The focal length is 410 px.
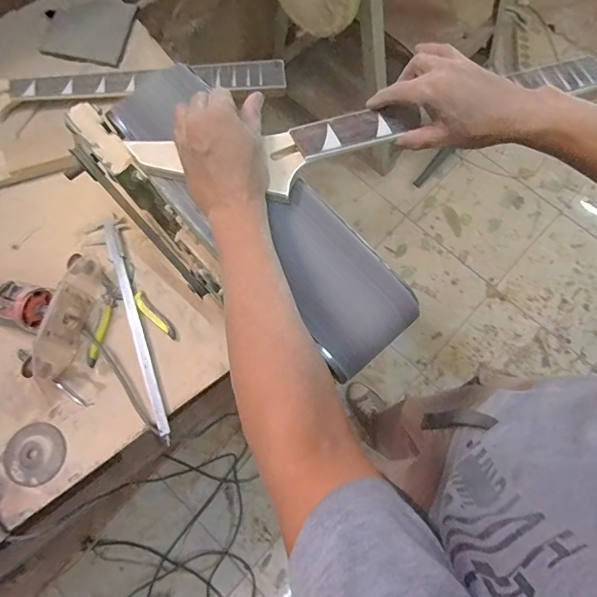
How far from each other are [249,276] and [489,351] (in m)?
1.220

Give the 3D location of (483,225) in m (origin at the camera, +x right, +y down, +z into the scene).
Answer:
(0.659, -0.260, 1.440)

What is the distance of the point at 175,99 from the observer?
0.470 metres

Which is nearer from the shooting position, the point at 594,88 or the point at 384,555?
the point at 384,555

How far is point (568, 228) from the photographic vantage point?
1.391 meters

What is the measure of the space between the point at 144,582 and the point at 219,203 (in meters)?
1.250

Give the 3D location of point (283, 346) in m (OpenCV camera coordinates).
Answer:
(-0.011, 0.036, 0.303)

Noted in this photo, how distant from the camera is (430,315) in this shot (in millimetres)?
1370

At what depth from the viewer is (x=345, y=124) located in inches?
17.78

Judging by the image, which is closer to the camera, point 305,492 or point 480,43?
point 305,492

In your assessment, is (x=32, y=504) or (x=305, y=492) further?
(x=32, y=504)

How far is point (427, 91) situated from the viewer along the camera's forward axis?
1.310 feet

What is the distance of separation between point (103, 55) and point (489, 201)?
4.096 ft

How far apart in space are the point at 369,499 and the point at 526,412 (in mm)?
267

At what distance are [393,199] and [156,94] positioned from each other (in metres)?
1.126

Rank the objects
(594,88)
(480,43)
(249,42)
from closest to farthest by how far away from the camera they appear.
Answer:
(594,88) < (249,42) < (480,43)

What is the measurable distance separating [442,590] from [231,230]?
0.287 meters

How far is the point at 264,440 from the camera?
0.267 meters

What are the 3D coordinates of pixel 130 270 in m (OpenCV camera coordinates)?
(-0.281, -0.047, 0.697)

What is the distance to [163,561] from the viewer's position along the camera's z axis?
3.932 ft

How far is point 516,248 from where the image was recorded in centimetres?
140.5

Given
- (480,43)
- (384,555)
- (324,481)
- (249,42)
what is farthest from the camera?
(480,43)

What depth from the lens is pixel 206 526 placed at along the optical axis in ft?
4.033
